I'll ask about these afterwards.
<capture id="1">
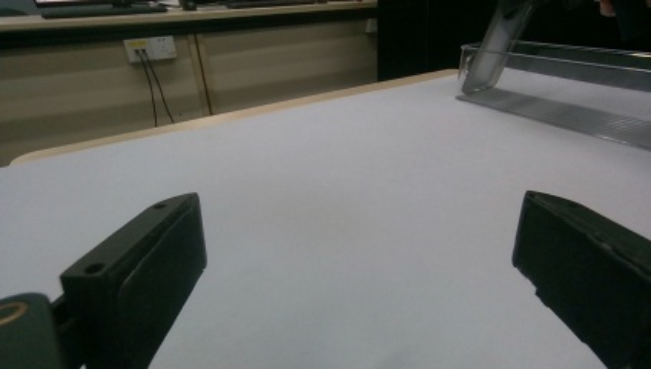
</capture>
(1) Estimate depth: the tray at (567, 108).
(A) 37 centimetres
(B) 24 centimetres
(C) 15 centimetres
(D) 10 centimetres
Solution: A
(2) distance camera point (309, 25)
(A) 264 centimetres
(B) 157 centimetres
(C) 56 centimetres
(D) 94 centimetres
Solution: B
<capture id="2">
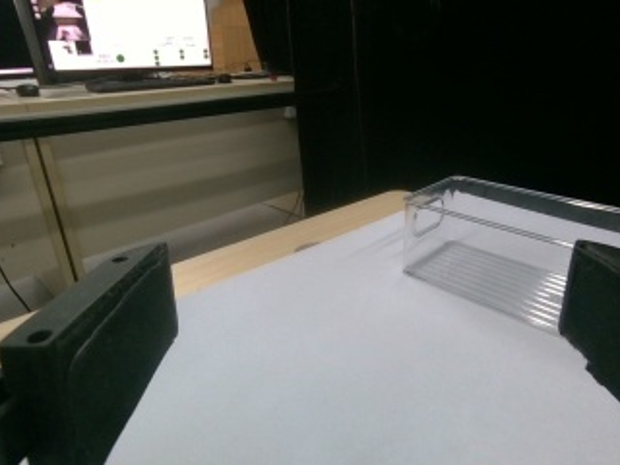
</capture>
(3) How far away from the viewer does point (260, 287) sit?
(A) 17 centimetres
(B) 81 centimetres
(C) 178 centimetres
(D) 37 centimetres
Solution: D
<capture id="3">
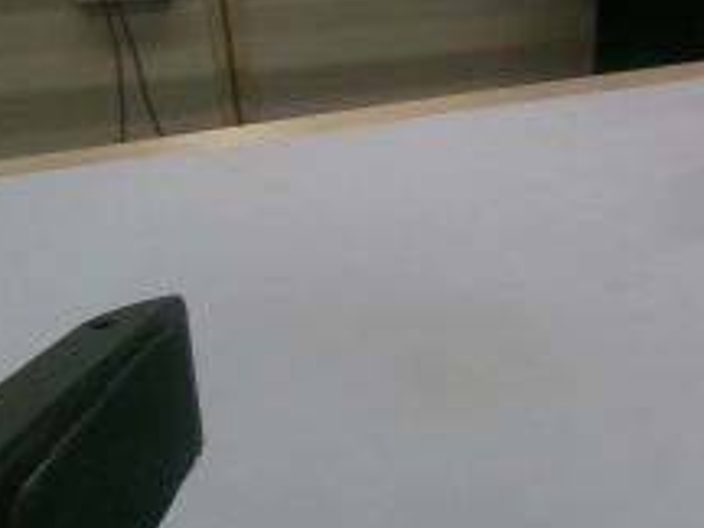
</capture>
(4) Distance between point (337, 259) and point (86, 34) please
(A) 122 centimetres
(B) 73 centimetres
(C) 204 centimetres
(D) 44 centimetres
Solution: A
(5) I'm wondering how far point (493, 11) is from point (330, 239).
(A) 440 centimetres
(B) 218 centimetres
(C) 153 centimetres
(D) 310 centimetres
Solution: C
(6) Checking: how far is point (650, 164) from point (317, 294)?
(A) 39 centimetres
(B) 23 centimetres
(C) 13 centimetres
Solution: B
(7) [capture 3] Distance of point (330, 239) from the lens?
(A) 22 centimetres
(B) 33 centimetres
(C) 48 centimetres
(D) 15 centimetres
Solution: B
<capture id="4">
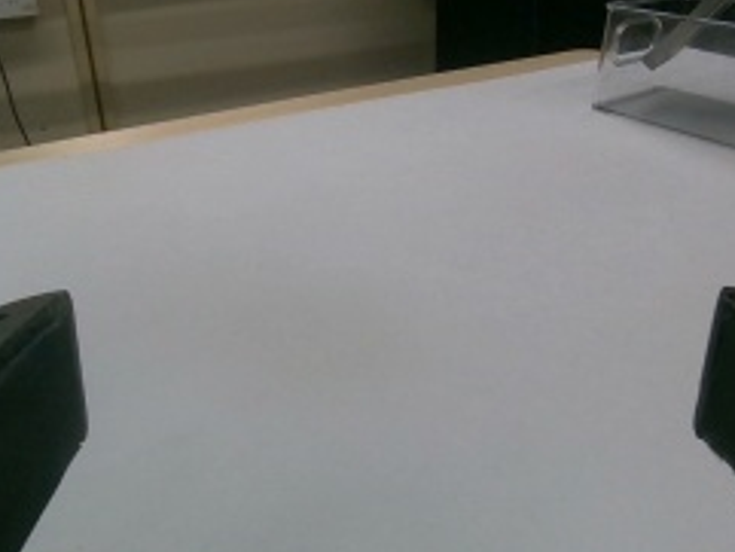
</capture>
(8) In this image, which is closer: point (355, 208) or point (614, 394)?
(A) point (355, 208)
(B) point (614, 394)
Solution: B
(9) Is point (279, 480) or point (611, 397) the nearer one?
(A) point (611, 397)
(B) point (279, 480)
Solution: B
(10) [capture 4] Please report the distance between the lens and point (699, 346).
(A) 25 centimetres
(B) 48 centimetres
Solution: A
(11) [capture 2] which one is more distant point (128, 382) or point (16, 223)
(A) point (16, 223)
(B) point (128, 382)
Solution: A
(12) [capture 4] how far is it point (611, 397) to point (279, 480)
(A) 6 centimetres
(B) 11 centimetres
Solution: B
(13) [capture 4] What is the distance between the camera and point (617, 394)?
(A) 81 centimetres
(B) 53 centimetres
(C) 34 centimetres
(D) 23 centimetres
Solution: D
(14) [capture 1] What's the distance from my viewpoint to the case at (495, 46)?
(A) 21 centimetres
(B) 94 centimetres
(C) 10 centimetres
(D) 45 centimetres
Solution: D
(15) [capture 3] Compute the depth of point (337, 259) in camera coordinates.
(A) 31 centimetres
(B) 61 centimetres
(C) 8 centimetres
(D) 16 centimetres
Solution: A
